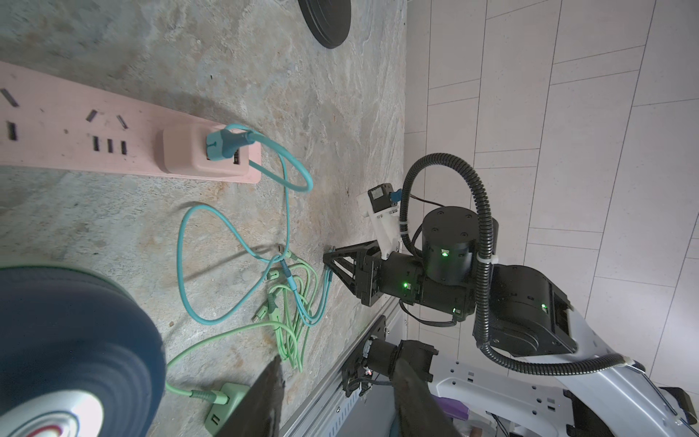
* **the teal plug at column 224, row 141 left-right relation to gripper:** left
* **the teal plug at column 224, row 141 up/down from approach axis (gripper frame):** up 68 mm
